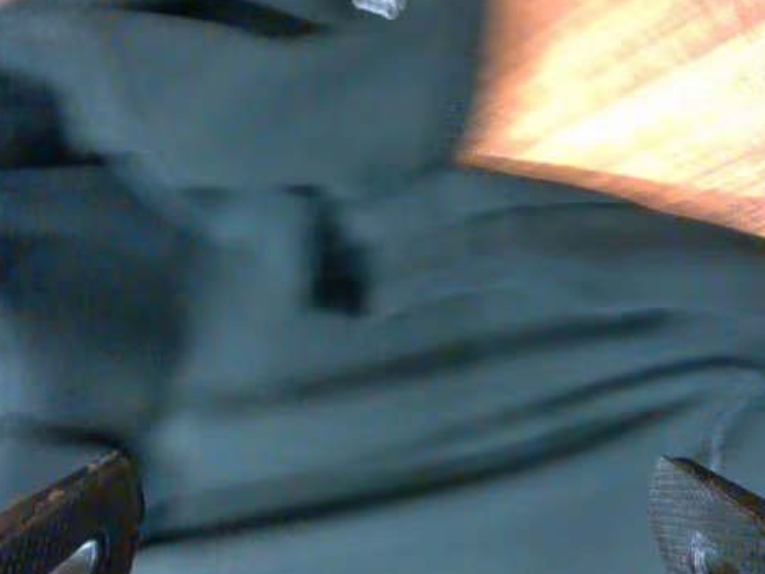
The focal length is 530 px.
estimated depth of the dark fabric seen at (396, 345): 184 millimeters
the dark fabric lateral position vs fingertips: 4 millimeters to the left
